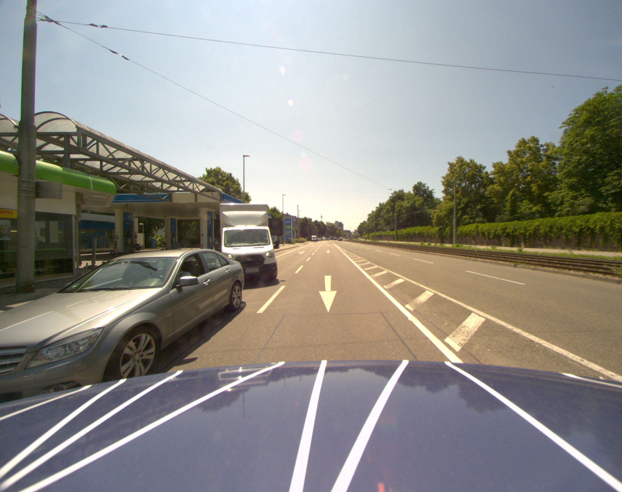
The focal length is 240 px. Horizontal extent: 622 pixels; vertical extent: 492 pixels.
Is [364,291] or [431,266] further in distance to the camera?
[431,266]

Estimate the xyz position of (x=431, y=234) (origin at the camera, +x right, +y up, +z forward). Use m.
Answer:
(24.01, 2.26, 46.48)

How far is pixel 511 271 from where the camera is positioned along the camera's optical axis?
1045 centimetres

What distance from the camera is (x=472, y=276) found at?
9324 millimetres

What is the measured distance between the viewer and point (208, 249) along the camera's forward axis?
26148mm

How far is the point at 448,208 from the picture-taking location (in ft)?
128

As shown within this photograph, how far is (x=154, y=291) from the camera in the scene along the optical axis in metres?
3.63

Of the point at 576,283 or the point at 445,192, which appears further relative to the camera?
the point at 445,192

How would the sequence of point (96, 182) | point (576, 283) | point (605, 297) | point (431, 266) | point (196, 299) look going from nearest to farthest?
point (196, 299)
point (605, 297)
point (576, 283)
point (96, 182)
point (431, 266)

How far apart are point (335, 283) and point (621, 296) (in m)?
7.98

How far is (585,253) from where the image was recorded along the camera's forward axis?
1701 cm

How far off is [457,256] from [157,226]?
5068cm

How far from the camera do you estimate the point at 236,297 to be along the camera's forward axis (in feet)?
18.2

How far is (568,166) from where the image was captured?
68.4 ft

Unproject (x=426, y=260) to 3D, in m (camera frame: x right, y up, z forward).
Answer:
(7.79, -0.98, 15.70)

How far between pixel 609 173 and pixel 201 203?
113 ft

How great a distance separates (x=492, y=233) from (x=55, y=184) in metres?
37.3

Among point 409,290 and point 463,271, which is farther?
point 463,271

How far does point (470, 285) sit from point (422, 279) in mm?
1640

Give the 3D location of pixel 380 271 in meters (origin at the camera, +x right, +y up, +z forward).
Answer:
(3.28, -1.19, 11.06)

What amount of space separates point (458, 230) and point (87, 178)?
41802 millimetres

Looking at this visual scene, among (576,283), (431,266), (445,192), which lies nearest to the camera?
(576,283)

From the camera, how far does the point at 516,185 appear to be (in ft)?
105
